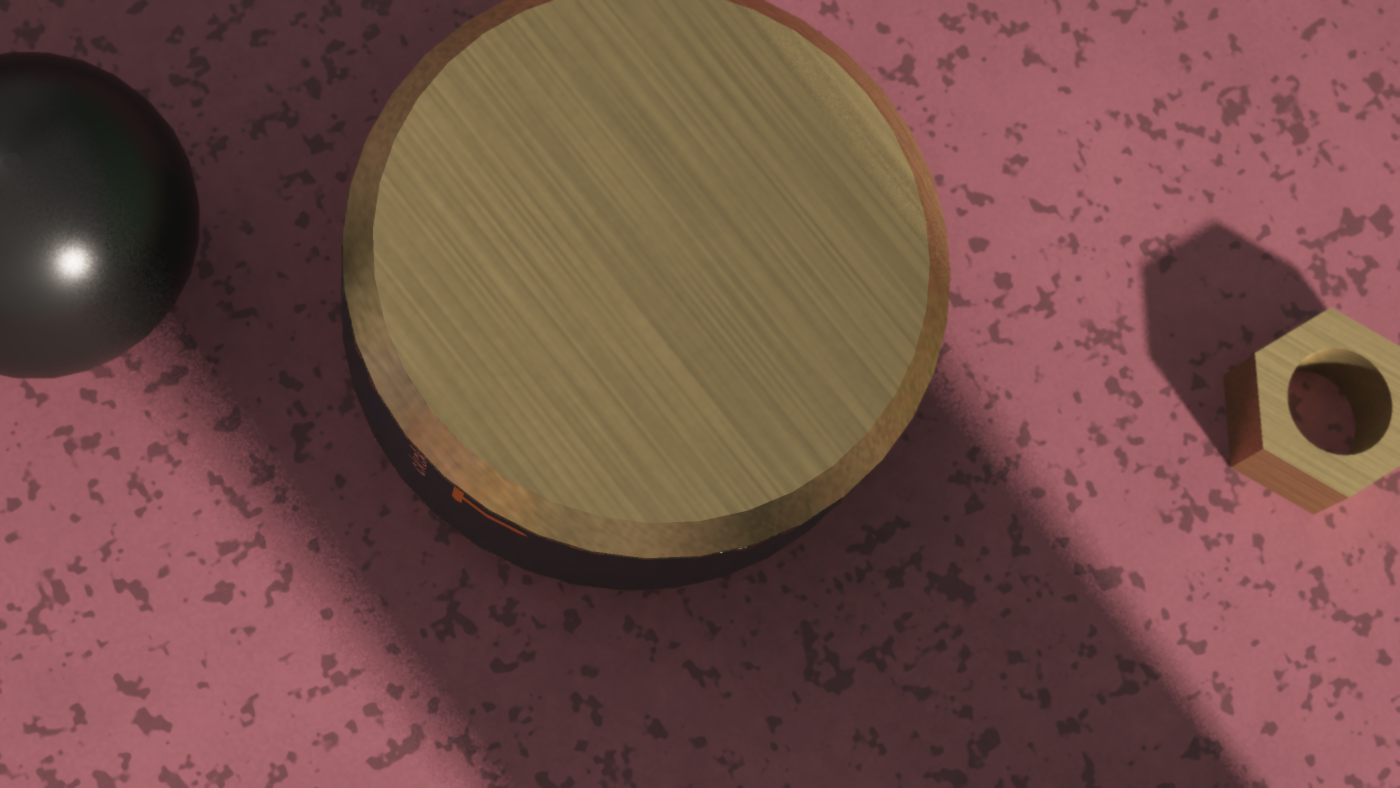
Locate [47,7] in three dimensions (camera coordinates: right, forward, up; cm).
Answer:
(-9.8, 35.4, 5.8)

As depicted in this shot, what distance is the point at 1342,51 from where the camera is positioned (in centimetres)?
38.6

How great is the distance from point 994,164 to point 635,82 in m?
0.071

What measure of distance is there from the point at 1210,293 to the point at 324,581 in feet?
0.476

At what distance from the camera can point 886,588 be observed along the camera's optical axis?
35.2 centimetres

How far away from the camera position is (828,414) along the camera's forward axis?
1.052 feet

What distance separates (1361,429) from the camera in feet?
1.205

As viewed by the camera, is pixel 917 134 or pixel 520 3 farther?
pixel 917 134

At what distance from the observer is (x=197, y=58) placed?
0.356 meters

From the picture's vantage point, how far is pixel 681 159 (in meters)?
0.326

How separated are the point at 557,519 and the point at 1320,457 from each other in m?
0.119

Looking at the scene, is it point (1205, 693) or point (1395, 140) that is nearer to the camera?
point (1205, 693)

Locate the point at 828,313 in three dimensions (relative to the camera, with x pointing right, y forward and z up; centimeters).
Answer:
(1.8, 32.4, 1.1)

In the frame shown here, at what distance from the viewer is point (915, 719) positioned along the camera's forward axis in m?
0.348

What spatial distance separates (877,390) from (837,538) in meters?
0.038

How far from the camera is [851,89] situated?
1.092ft
